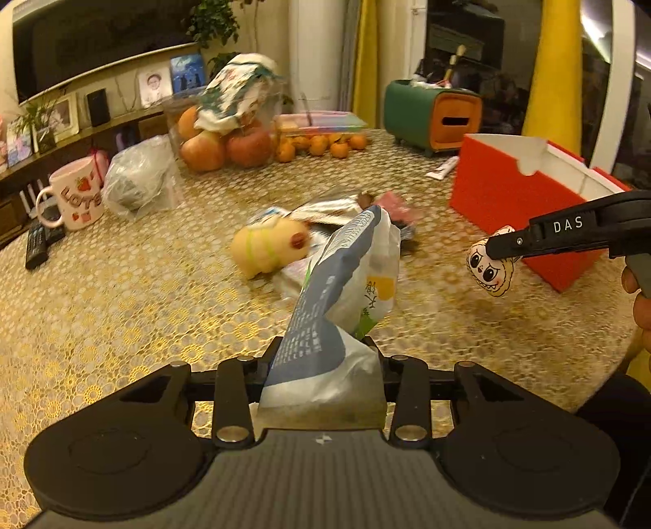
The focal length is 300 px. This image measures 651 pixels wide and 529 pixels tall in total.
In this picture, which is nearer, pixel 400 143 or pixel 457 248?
pixel 457 248

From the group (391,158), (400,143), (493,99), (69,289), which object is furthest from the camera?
(493,99)

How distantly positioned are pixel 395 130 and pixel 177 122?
0.43m

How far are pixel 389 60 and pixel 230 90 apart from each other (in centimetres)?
137.9

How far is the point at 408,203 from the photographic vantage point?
1.337ft

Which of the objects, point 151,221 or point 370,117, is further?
point 370,117

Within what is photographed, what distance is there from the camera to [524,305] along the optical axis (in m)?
0.26

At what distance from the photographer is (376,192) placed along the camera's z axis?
43.1cm

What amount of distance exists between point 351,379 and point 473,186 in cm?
35.6

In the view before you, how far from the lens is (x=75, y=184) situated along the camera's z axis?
1.080 ft

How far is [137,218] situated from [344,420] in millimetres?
422

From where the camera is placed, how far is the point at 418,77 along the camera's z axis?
52.6 centimetres

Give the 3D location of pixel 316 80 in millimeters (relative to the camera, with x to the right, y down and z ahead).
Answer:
(-32, -1071, 1478)

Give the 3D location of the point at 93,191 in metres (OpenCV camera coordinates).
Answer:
(-0.354, -0.123, 0.363)

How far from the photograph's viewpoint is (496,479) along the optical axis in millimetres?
41

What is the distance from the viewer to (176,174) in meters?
0.42

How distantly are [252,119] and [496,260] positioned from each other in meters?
0.45

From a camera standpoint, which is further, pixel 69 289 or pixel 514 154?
pixel 514 154

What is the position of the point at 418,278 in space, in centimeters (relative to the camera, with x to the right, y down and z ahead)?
(9.4, 0.7, 28.8)

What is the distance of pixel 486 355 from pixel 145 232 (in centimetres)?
41.0

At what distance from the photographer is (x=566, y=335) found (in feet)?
0.73

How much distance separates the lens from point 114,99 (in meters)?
1.27

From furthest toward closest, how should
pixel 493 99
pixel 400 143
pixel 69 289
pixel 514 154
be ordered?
pixel 493 99 > pixel 400 143 > pixel 514 154 > pixel 69 289
